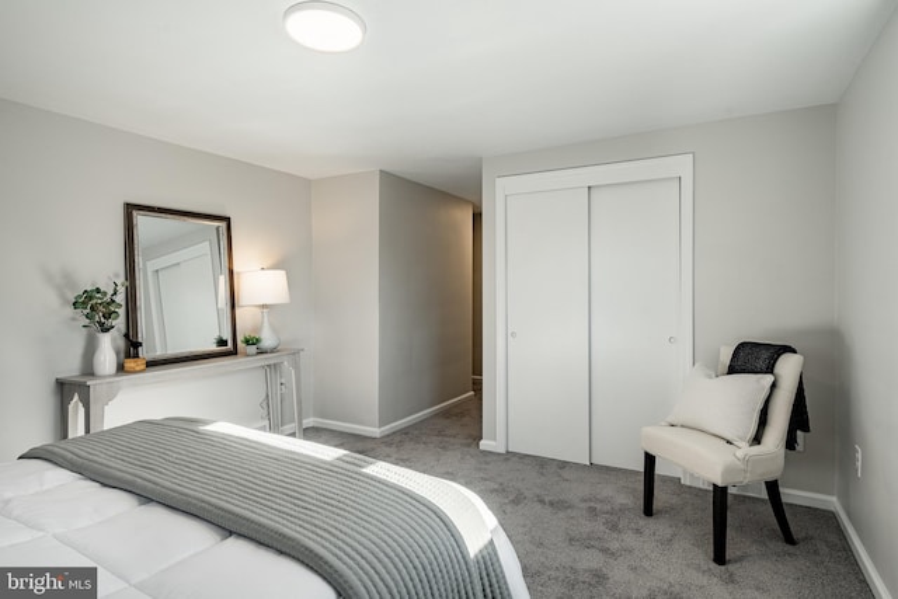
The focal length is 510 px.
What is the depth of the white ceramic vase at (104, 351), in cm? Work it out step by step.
Endpoints: (105, 332), (104, 376)
Actual span: about 26.1 cm
Apparent span = sqrt((105 - 104)^2 + (376 - 332)^2) = 44 px
Depth = focal length * actual span / apparent span = 510 * 26.1 / 44 = 302.5 cm
